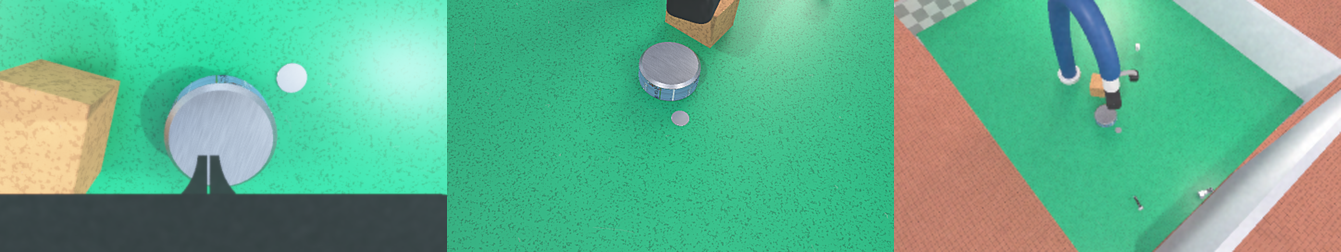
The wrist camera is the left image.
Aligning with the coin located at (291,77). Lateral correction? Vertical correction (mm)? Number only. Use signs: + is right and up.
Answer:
[+67, +9]
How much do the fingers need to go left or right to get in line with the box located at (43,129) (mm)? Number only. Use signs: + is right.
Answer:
-105
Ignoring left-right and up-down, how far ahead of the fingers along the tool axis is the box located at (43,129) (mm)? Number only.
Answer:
58
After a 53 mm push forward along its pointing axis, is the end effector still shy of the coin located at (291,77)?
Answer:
Yep
